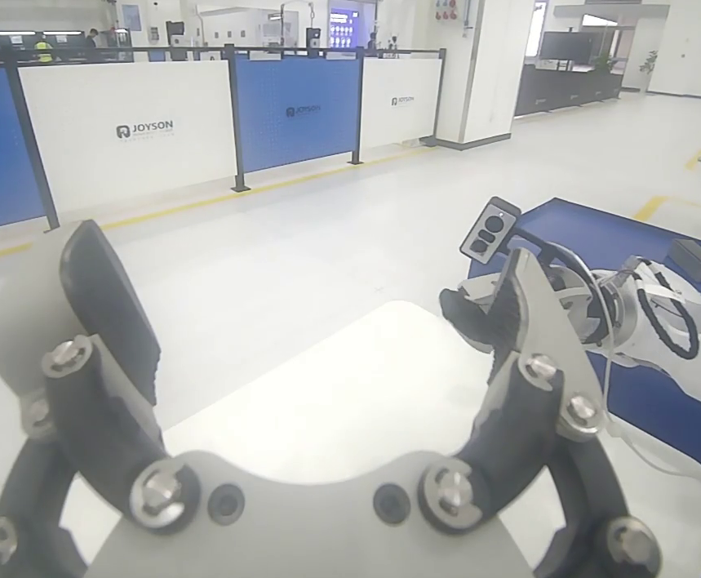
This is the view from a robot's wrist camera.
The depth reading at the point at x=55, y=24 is 4.27 m.
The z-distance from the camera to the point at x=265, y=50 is 2.97 m.
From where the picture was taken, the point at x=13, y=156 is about 2.14 m away.
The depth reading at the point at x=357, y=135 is 3.86 m.
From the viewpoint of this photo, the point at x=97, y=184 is 2.62 m away.
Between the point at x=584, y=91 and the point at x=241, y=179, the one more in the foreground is the point at x=241, y=179.
